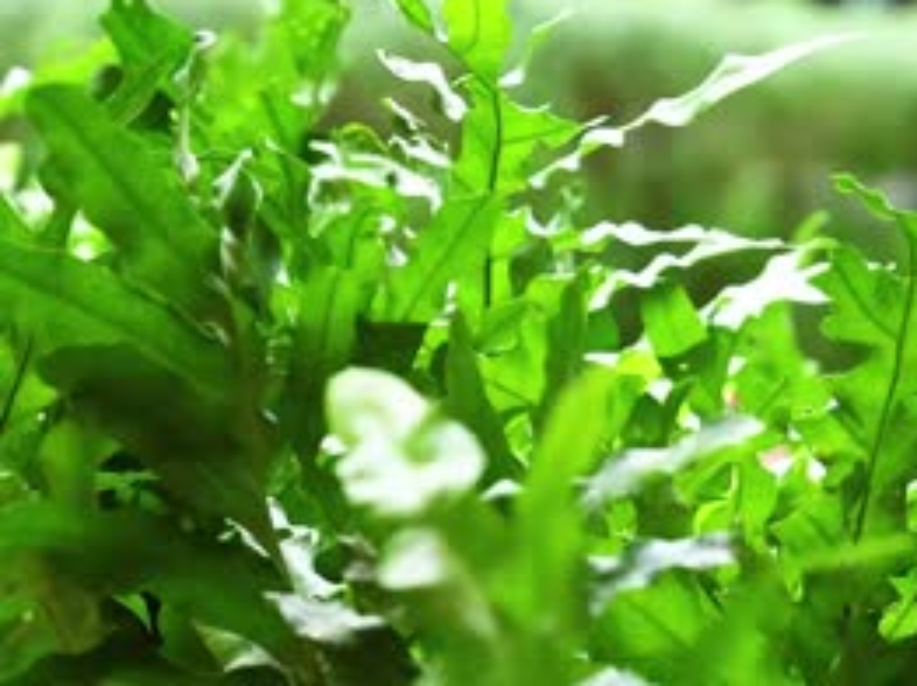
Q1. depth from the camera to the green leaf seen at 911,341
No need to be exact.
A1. 6 feet

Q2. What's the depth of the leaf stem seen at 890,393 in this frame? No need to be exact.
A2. 6 feet

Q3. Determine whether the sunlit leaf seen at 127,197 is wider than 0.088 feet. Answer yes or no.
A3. yes

